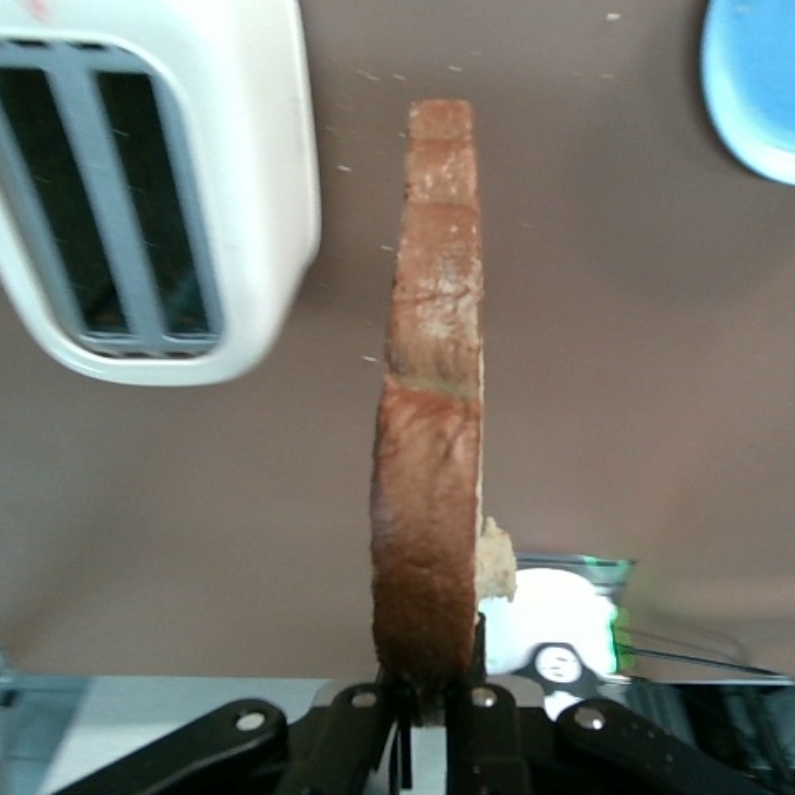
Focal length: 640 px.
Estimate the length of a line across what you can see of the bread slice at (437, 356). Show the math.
Actual size ≈ 12.5 cm
Edges: (432, 101), (444, 684)
Size in pixels = sqrt((444 - 432)^2 + (684 - 101)^2) = 583 px
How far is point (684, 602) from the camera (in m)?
0.774
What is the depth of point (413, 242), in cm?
12.6
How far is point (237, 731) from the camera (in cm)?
10.5
